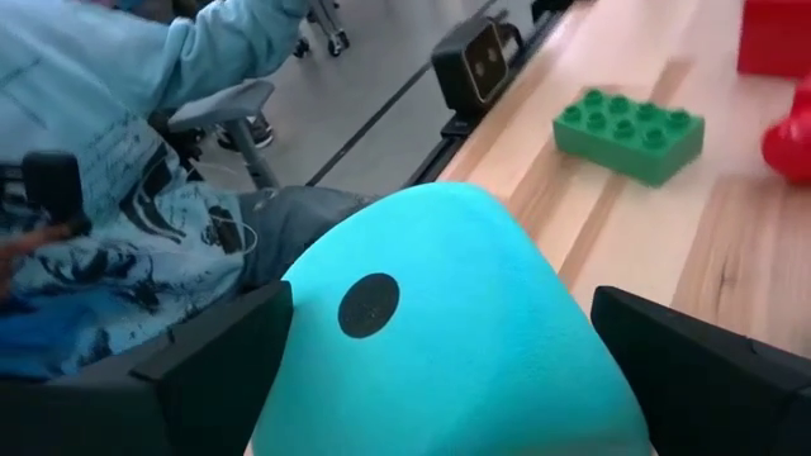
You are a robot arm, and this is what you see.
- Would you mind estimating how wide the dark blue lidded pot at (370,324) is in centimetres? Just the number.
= no dark blue lidded pot in view
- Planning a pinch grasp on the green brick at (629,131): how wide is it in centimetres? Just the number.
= 4.0
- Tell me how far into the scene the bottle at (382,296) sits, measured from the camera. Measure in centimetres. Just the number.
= not visible
